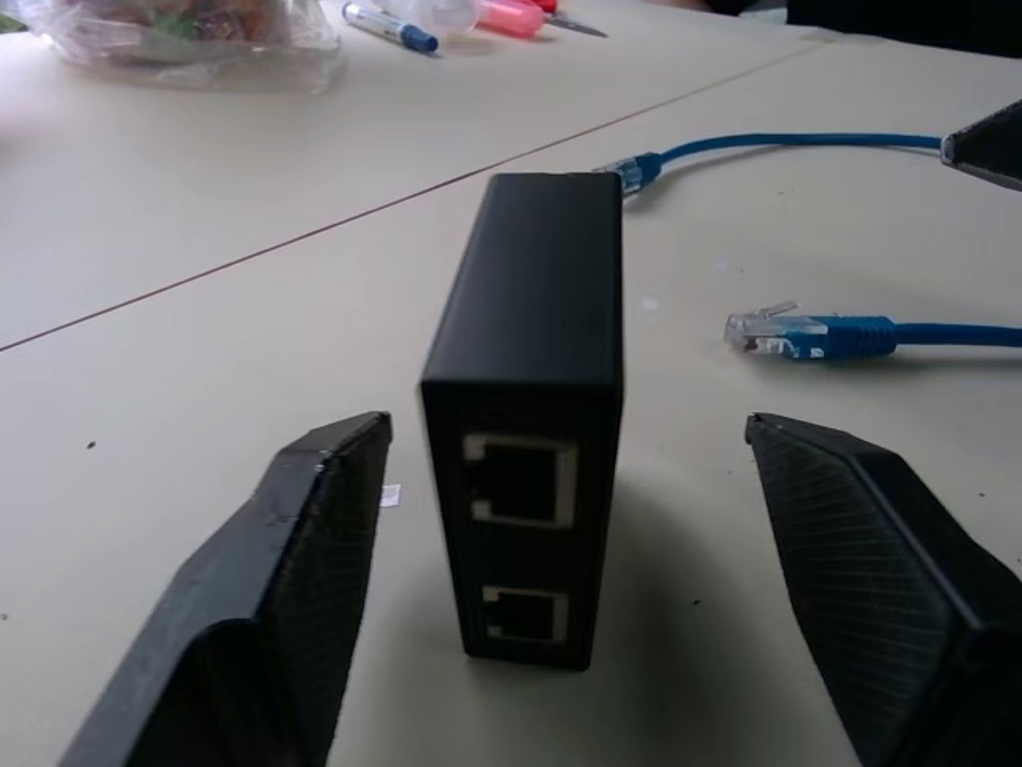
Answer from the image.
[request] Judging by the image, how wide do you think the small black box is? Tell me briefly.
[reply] 0.8 inches or so.
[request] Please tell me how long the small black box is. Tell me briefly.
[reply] Looks like 3.0 inches.
